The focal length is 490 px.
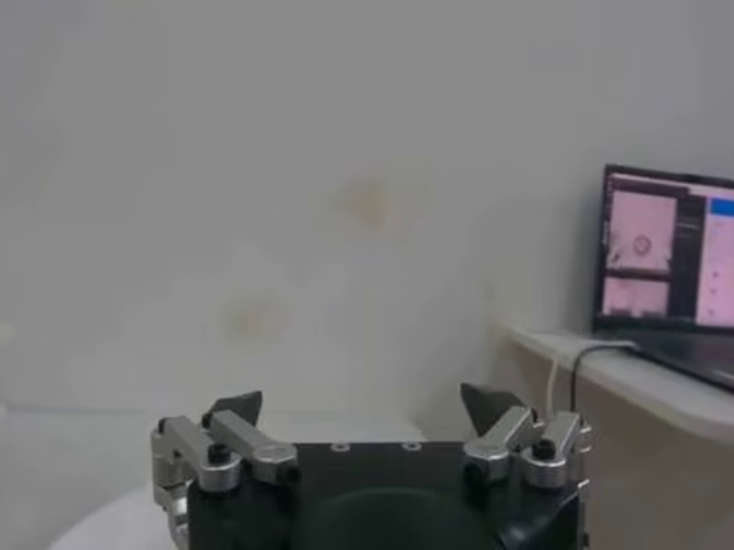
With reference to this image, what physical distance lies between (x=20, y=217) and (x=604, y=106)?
2.772 feet

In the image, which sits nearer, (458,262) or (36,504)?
(36,504)

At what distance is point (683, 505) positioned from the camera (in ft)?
2.79

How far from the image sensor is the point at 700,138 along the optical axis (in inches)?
32.24

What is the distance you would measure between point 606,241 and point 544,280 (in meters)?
0.10

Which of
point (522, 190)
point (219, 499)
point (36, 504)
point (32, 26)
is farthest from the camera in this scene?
point (522, 190)

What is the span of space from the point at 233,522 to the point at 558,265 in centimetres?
74.3

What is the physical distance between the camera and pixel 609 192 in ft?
2.47

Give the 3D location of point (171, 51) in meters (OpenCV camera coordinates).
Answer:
(-0.253, -0.287, 0.623)

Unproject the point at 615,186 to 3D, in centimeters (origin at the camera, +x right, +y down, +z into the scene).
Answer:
(36.9, -13.2, 75.4)

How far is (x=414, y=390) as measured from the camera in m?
0.76

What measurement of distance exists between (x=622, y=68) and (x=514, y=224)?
0.29 m

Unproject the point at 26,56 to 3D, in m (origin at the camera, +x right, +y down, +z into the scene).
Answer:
(-0.431, -0.276, 0.599)

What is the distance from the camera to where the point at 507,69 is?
28.53 inches

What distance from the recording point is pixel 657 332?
0.75 m

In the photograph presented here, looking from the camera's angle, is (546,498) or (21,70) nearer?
(546,498)

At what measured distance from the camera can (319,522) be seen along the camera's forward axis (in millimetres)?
128

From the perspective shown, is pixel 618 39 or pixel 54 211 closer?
pixel 54 211

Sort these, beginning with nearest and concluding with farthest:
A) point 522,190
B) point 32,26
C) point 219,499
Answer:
point 219,499
point 32,26
point 522,190

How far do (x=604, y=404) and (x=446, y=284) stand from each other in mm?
326

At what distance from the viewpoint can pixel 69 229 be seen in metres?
0.62

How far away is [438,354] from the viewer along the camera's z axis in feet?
2.48

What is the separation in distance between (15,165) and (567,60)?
0.78m
